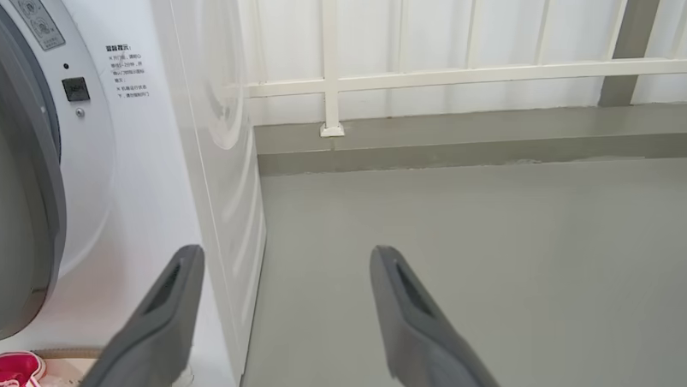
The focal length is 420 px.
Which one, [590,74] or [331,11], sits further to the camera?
[590,74]

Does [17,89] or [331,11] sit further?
[331,11]

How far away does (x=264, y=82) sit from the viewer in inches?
45.26

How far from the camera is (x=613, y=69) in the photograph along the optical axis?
130.0 centimetres

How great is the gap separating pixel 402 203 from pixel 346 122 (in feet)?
1.339

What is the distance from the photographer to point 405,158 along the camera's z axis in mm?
1225

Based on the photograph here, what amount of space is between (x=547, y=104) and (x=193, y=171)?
1.311m

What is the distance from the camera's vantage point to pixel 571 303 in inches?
30.03

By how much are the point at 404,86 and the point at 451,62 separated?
165mm

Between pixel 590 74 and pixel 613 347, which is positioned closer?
pixel 613 347

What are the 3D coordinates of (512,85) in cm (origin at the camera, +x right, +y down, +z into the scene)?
(50.8, -33.3, 138.4)

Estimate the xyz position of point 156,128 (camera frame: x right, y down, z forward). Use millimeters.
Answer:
(-173, -60, 369)

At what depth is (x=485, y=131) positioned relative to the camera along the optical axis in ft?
4.211

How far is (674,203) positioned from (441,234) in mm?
518

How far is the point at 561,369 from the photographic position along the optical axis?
2.120 feet

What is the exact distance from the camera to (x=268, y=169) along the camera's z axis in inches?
45.80

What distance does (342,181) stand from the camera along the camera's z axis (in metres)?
1.150

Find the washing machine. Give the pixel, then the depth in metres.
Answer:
[138, 163], 0.383 metres
